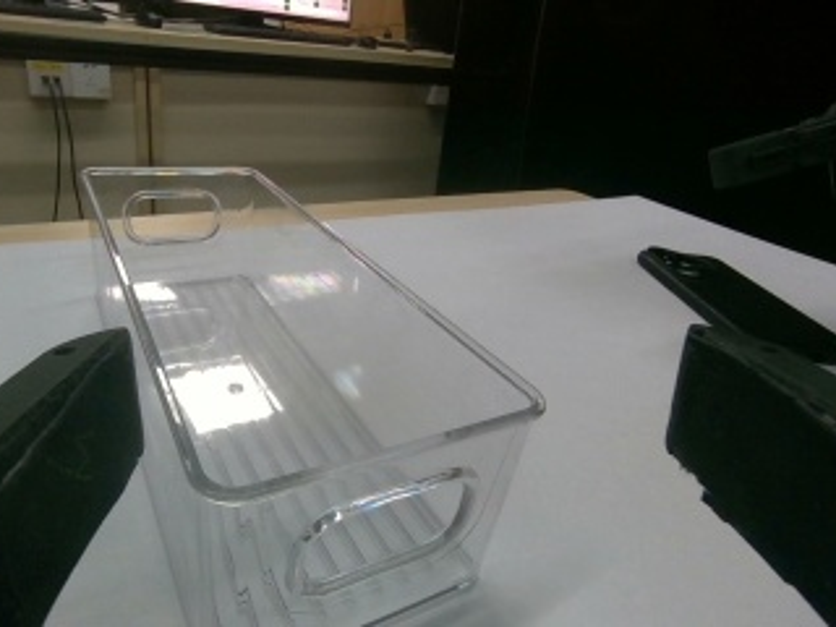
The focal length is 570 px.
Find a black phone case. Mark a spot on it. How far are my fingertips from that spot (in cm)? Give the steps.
Where the fingertips would meet: pixel (400, 345), depth ≈ 11.2 cm
Black phone case: pixel (722, 293), depth ≈ 42.7 cm
Ahead = object depth - fingertip depth = 42.7 - 11.2 = 31.5 cm
Right of the fingertips ≈ 27.5 cm
Down from the fingertips ≈ -2.1 cm
Total distance = sqrt(ahead^2 + right^2 + down^2) = sqrt(31.5^2 + 27.5^2 + (-2.1)^2) = 41.9 cm
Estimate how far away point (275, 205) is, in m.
0.313
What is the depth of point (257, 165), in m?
1.702
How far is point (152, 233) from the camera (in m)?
0.346
